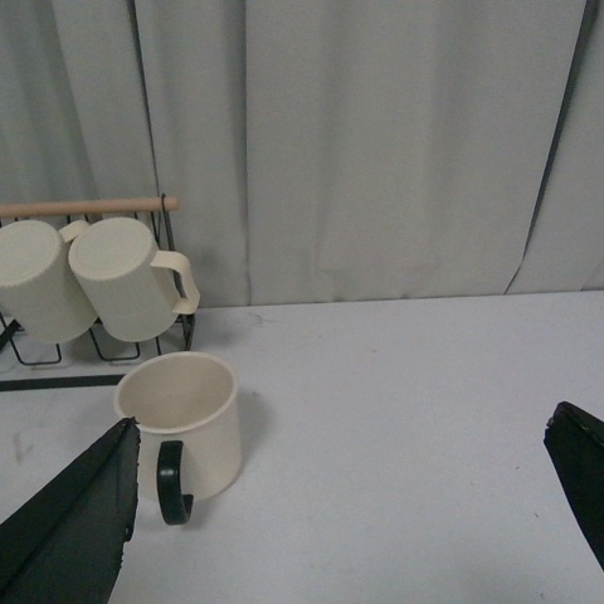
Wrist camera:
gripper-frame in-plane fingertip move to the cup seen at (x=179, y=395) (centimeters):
10.0 left and 21.7 down
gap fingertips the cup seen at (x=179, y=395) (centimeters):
35.7
